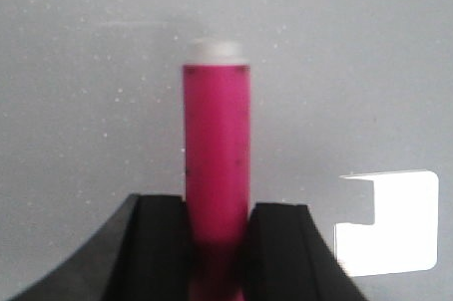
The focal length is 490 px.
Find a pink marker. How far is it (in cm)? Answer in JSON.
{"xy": [217, 151], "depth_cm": 10.2}
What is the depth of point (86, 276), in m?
0.08
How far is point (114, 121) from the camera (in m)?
0.12
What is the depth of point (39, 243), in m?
0.12
